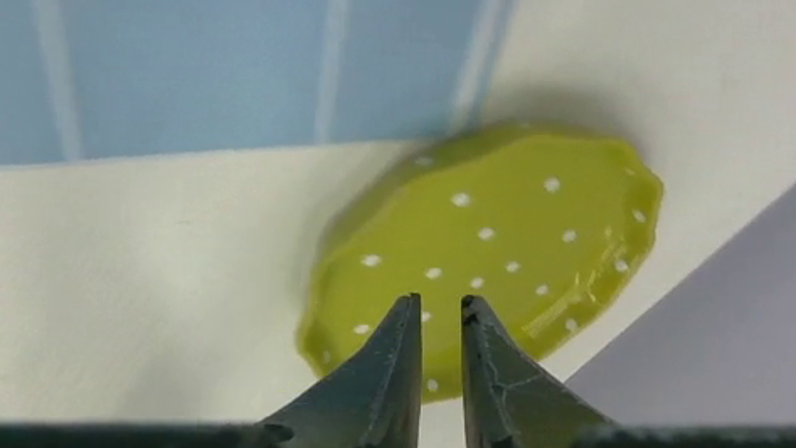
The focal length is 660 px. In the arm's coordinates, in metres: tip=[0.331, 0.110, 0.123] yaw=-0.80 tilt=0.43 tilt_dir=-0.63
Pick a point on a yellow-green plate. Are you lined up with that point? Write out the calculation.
Yellow-green plate: at (525, 218)
Spot straight below the gripper: (304, 54)
Gap right in the image ≈ 0.091 m
Gap up in the image ≈ -0.110 m
Image right, in the arm's axes = (cos(yaw), sin(yaw)) = (cos(-0.80), sin(-0.80)) = (0.697, -0.717)
Image up, in the arm's axes = (-sin(yaw), cos(yaw)) = (0.717, 0.697)
Move = gap right × image right + gap up × image up = 0.091 × (0.697, -0.717) + (-0.110) × (0.717, 0.697) = (-0.015, -0.142) m
Target = tip + move = (0.331, 0.110) + (-0.015, -0.142) = (0.316, -0.032) m
Distance to move = √((-0.015)² + (-0.142)²) = 0.143 m
Lined up (within 0.02 m)? 0.143 ≥ 0.02, so no
